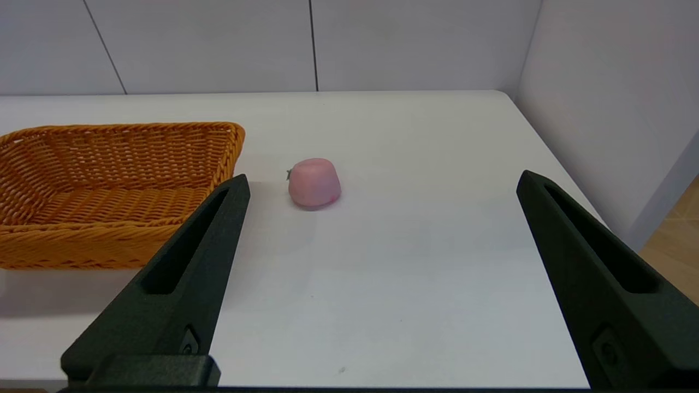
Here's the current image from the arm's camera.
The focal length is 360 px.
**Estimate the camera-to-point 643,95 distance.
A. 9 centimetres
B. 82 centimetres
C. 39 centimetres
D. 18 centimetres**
C

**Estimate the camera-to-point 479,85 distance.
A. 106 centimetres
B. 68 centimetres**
B

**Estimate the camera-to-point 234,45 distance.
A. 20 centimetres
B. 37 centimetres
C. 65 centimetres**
C

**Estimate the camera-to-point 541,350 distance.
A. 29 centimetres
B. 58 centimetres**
A

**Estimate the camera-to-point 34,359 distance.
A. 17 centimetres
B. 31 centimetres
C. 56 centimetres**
B

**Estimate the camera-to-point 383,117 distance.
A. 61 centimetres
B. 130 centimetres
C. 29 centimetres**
A

